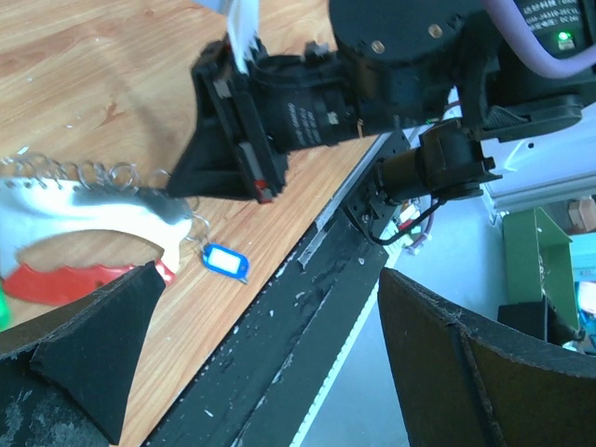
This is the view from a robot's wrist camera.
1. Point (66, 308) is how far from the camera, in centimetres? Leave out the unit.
9.6
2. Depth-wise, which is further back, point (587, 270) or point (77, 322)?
point (587, 270)
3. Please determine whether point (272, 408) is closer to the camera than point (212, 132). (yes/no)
no
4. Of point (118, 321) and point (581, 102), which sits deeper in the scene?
point (581, 102)
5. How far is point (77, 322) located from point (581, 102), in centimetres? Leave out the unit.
24.8
